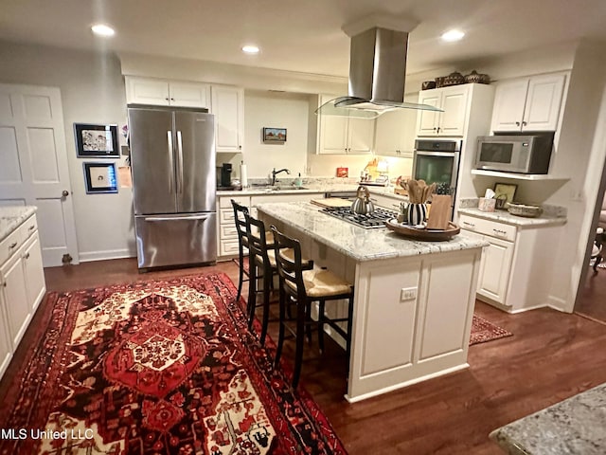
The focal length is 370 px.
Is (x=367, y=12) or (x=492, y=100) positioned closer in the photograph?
(x=367, y=12)

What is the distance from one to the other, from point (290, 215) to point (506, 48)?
8.39ft

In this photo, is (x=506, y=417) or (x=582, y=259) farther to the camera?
(x=582, y=259)

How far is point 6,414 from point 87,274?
239 centimetres

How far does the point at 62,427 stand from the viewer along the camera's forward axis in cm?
197

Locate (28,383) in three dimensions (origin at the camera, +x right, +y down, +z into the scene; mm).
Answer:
(-1722, 979, 2318)

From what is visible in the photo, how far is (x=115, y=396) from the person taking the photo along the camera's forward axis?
221 cm

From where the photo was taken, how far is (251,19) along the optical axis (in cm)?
278

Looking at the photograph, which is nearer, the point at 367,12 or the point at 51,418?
the point at 51,418

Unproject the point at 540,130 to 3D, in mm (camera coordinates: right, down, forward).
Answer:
(2166, -886, 3369)

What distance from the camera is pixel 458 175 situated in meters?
3.95

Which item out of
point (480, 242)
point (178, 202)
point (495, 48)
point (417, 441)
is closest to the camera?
point (417, 441)

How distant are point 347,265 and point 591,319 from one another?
2.55 metres

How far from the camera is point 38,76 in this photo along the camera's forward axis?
13.4 feet

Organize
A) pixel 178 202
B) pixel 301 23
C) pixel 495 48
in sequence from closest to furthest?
pixel 301 23
pixel 495 48
pixel 178 202

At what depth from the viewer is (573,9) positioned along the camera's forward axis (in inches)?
94.5

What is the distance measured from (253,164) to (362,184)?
1.63 m

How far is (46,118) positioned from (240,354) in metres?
3.53

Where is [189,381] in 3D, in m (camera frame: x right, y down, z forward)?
(-0.72, 0.98, 2.36)

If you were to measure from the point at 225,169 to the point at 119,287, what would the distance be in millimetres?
1938

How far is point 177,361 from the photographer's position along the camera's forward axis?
257 centimetres

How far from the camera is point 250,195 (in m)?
4.74

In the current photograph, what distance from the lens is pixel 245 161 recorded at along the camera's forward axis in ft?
17.3
